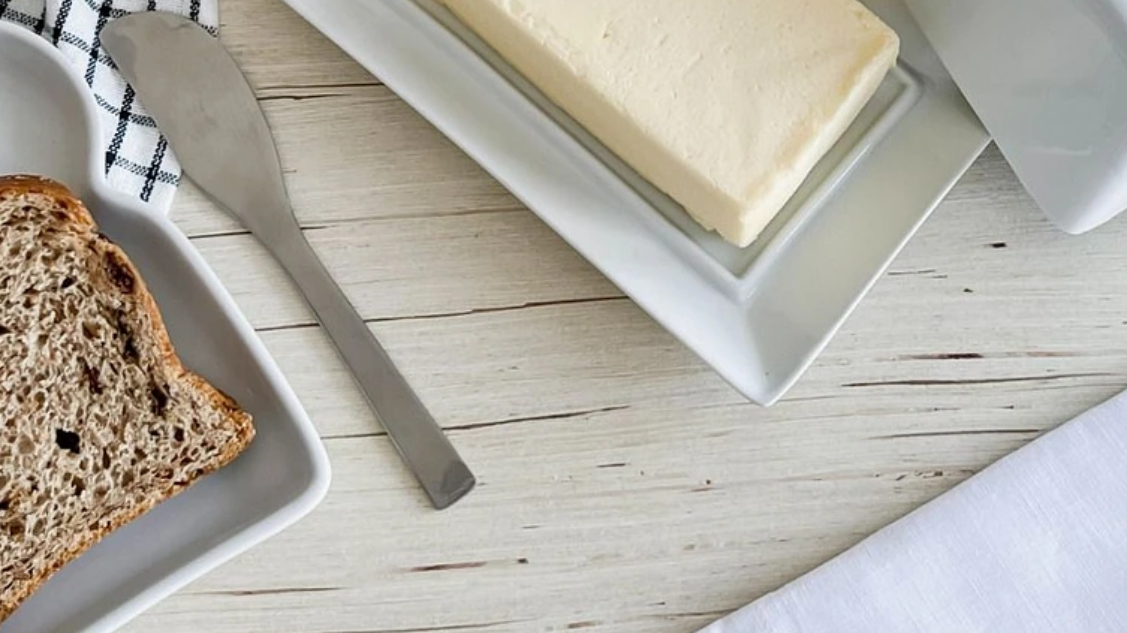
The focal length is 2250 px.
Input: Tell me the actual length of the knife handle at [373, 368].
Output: About 86 millimetres.
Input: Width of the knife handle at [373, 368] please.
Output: About 11 millimetres.
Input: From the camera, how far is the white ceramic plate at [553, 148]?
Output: About 598 millimetres.
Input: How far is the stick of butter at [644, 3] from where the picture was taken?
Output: About 585 millimetres.
